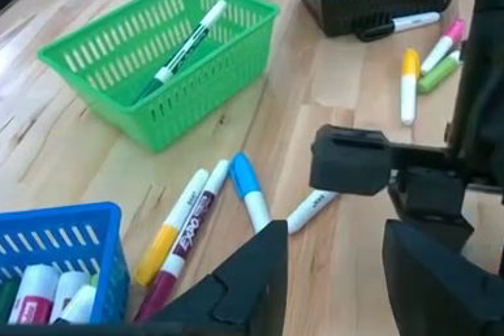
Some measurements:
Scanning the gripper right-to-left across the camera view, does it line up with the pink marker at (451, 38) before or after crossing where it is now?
before
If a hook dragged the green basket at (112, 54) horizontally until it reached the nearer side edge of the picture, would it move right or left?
left
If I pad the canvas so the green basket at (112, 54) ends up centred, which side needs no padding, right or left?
right
